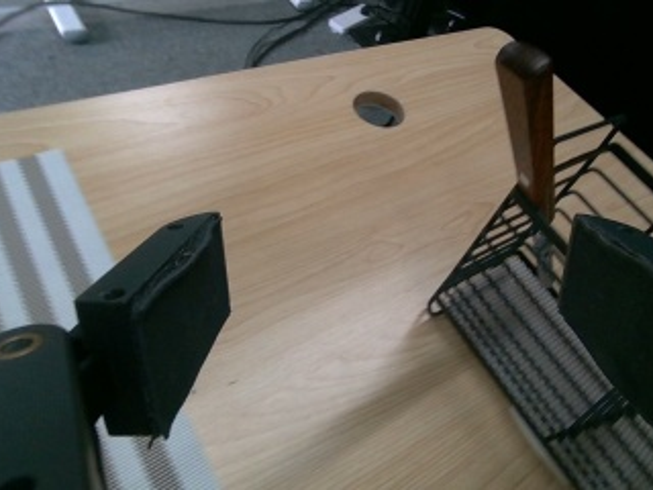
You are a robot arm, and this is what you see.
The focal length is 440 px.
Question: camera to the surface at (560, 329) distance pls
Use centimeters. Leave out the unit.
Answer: 28.5

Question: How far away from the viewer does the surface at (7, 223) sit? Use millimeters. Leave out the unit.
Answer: 286

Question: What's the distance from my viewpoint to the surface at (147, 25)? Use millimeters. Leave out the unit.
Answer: 1473

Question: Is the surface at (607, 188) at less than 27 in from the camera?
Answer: Yep.

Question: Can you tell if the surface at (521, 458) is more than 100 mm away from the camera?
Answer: Yep.

